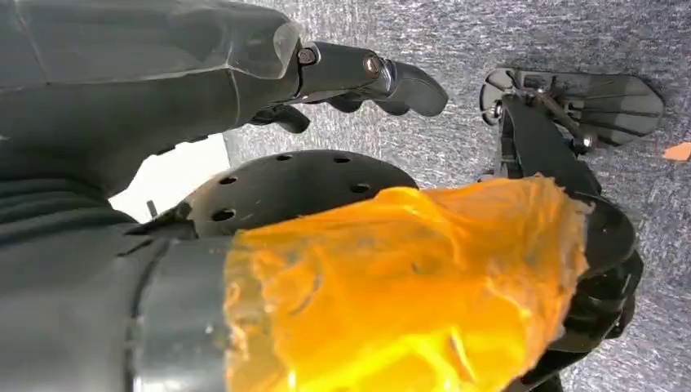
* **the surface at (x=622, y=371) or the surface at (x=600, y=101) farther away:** The surface at (x=622, y=371).
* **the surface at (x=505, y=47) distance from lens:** 56.4 centimetres.
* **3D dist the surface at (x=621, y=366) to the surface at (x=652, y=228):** 31.5 centimetres.
